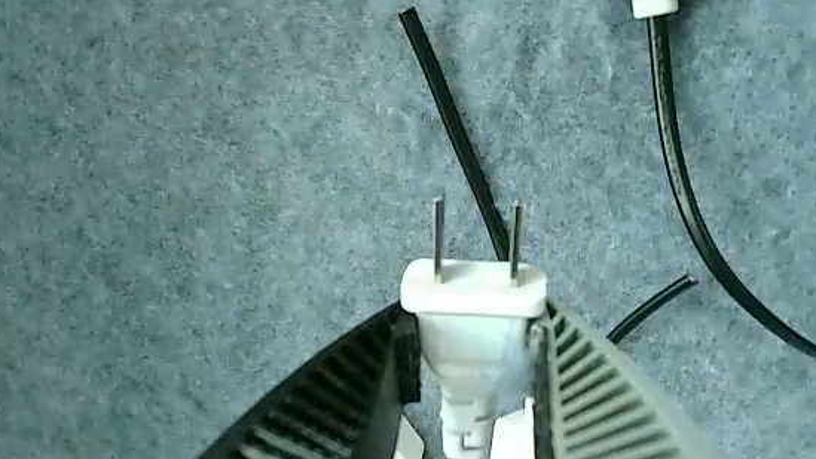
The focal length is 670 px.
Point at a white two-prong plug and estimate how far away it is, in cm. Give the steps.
Location: (473, 306)
Opposite edges: (401, 297), (523, 347)
Size in pixels = √((523 - 401)² + (347 - 297)²) = 132 px
Real size ≈ 2.4 cm
Depth = focal length × real size / size in pixels = 670 × 2.4 / 132 = 12.2 cm
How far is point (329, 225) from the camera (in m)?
0.23
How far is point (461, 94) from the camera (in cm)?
20.4
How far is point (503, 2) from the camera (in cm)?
19.4
